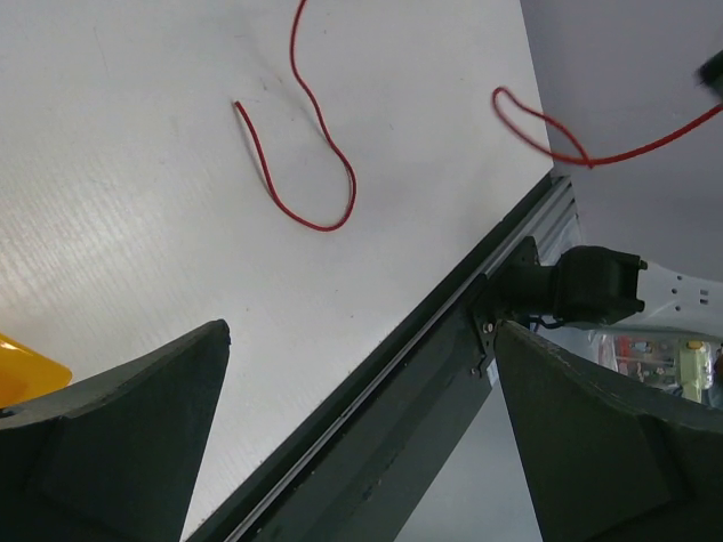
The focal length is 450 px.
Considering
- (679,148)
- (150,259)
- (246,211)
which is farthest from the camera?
(679,148)

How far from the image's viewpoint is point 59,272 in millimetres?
230

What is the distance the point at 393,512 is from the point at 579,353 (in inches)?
19.34

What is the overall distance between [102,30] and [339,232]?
0.204 meters

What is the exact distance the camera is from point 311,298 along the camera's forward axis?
0.350 meters

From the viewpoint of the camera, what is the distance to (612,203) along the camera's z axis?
29.34 inches

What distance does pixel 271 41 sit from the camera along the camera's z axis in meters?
0.328

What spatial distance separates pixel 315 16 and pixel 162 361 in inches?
13.35

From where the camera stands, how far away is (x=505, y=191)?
1.955ft

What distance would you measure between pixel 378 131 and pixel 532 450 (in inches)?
13.58

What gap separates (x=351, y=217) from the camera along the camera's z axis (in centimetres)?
38.4

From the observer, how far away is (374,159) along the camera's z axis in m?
0.406

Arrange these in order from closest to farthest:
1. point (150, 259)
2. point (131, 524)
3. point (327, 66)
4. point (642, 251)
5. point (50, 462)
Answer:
point (50, 462), point (131, 524), point (150, 259), point (327, 66), point (642, 251)

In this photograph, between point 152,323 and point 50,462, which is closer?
point 50,462

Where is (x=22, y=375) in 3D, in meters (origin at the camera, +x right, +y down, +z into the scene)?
(-0.119, 0.037, 0.156)

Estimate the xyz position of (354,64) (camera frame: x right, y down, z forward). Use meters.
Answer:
(-0.007, -0.178, 0.391)

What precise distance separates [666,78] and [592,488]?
2.397 feet

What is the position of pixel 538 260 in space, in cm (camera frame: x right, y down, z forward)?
(25.2, -1.4, 64.1)

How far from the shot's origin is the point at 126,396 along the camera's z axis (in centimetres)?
8.6

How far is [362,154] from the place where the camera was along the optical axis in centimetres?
39.6

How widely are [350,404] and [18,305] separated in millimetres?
246

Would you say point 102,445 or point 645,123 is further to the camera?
point 645,123
